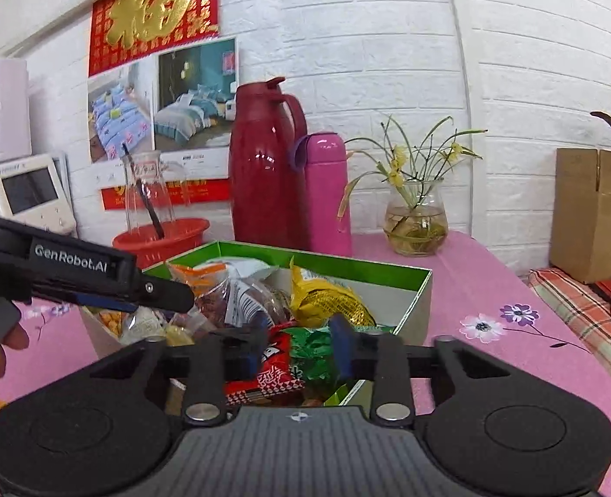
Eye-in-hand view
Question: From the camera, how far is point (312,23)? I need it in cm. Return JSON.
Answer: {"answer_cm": 50.4}

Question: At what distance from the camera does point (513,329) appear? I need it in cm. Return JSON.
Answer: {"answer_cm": 26.9}

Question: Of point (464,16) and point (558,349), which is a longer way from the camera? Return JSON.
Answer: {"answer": "point (464,16)"}

